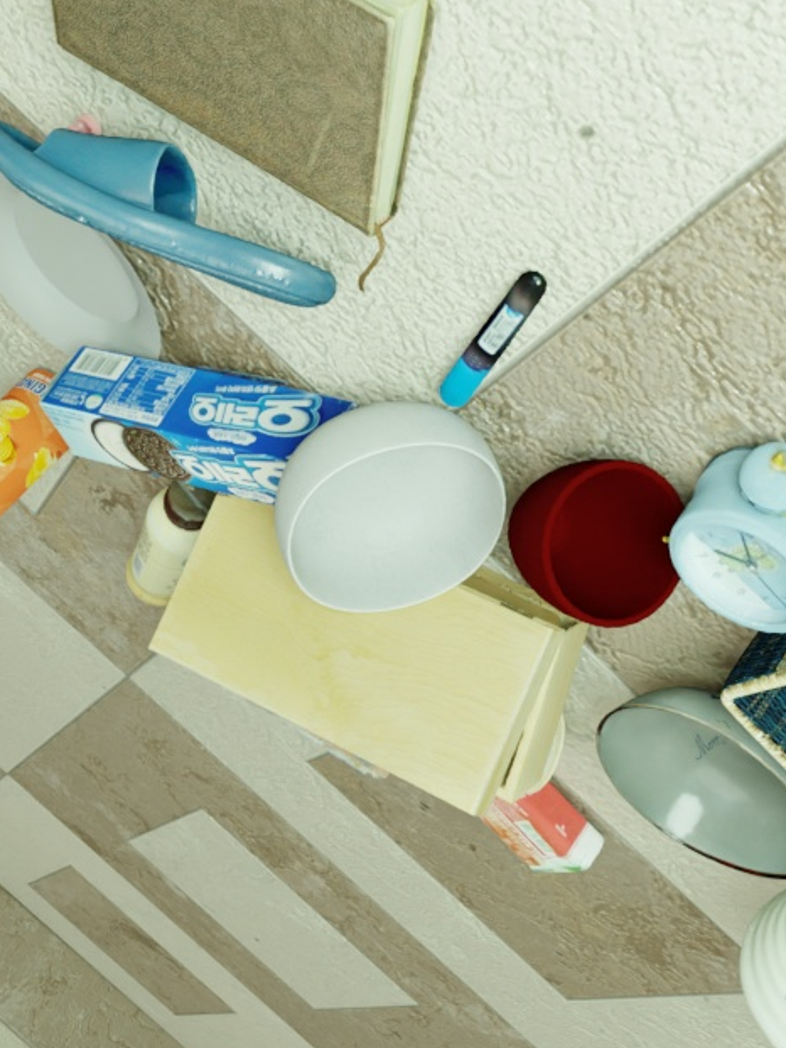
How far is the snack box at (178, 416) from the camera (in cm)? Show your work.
Edge pixels: (41, 396), (352, 406)
True span ≈ 20.0 cm
Span in the image = √((352 − 41)² + (406 − 396)²) = 311 px
Focal length ≈ 1550 px
Depth = focal length × true span ÷ span in the image = 1550 × 20.0 ÷ 311 = 99.7 cm
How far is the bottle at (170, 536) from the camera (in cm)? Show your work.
Edge pixels: (189, 483), (140, 600)
True span ≈ 9.5 cm
Span in the image = √((189 − 140)² + (600 − 483)²) = 127 px
Depth = focal length × true span ÷ span in the image = 1550 × 9.5 ÷ 127 = 115.9 cm
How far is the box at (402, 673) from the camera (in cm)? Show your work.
Edge pixels: (194, 549), (563, 732)
True span ≈ 26.0 cm
Span in the image = √((563 − 194)² + (732 − 549)²) = 412 px
Depth = focal length × true span ÷ span in the image = 1550 × 26.0 ÷ 412 = 97.8 cm
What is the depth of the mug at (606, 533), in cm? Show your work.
Edge pixels: (510, 512), (681, 512)
True span ≈ 9.3 cm
Span in the image = 681 − 510 = 171 px
Depth = focal length × true span ÷ span in the image = 1550 × 9.3 ÷ 171 = 84.3 cm
